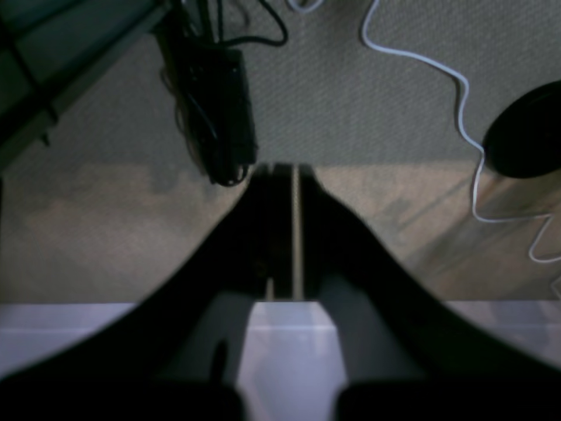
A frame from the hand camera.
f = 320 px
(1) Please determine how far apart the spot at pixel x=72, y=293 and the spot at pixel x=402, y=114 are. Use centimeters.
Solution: 85.4 cm
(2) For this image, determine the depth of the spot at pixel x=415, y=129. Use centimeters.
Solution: 52.4 cm
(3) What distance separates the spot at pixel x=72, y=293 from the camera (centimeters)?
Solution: 81.3 cm
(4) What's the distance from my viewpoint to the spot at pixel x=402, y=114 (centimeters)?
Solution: 50.7 cm
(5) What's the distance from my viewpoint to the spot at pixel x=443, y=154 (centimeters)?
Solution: 55.4 cm
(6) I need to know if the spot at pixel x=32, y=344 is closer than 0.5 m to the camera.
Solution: no
